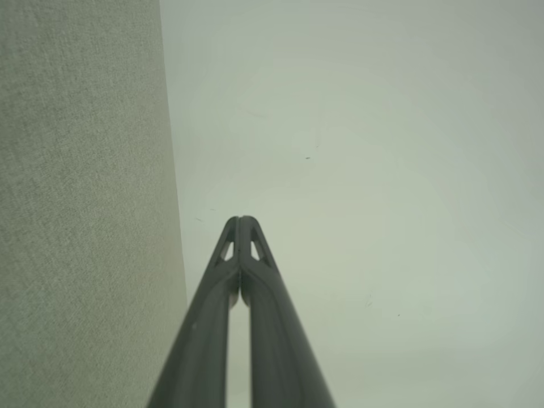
Check whether the distance from the camera to point [483, 132] is below 0.26 m.
=> no
Do you think point [408, 271] or point [81, 129] is closer to the camera? Answer in a sentence.
=> Comparing point [408, 271] with point [81, 129], the nearer to the camera is point [81, 129].
From point [349, 35], how far is point [81, 129]? Answer in a sentence.
=> A string stretched from point [349, 35] to point [81, 129] would measure 0.466 m.
Say how far point [408, 271] is from point [424, 102]. Answer in a sentence.
=> The straight-line distance between point [408, 271] and point [424, 102] is 0.409 m.
Give an estimate of the distance between point [320, 97] and point [226, 136]. Answer in a sentence.
=> The vector from point [320, 97] to point [226, 136] has a length of 0.194 m.
What's the depth to point [226, 136]? Answer in a sentence.
=> From the lens, point [226, 136] is about 0.554 m away.
From this vantage point, how far off is point [349, 35]? Answer in a sentence.
=> Point [349, 35] is at a depth of 0.470 m.
Camera distance of point [320, 97]? Answer in a sentence.
=> The distance between the lens and point [320, 97] is 0.520 m.
